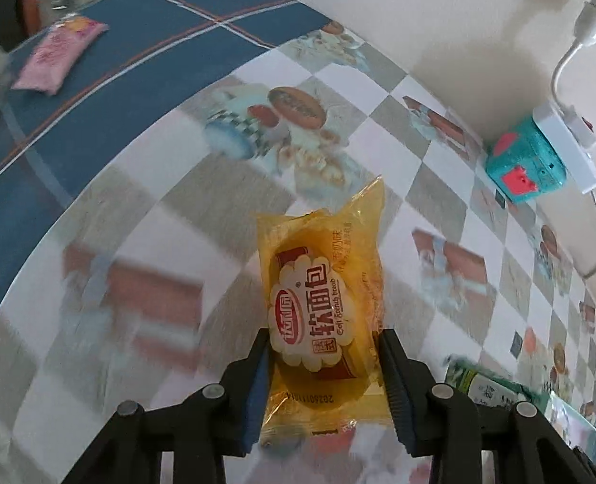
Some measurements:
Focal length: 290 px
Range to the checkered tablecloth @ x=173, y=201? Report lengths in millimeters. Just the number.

166

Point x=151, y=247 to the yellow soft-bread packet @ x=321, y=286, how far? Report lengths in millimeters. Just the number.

107

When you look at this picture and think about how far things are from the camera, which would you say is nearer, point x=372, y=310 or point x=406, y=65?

point x=372, y=310

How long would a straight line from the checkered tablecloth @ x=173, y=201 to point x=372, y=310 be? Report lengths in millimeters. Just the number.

130

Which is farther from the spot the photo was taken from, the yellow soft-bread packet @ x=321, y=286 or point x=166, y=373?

point x=166, y=373

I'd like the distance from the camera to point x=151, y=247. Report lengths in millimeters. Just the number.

153

